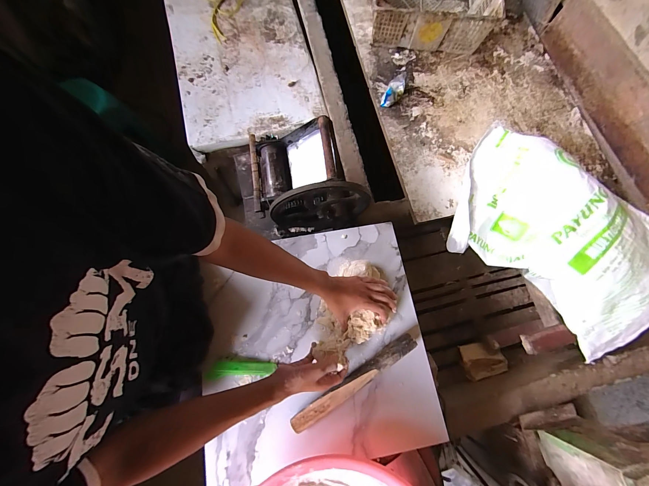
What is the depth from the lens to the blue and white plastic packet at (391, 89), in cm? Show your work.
Edge pixels: (404, 71), (385, 107)
Actual size across the line of sight ≈ 14.9 cm
Size in the image = √((404 − 385)² + (107 − 71)²) = 41 px
Focal length ≈ 270 px
Depth = focal length × actual size / size in the image = 270 × 14.9 / 41 = 98.1 cm
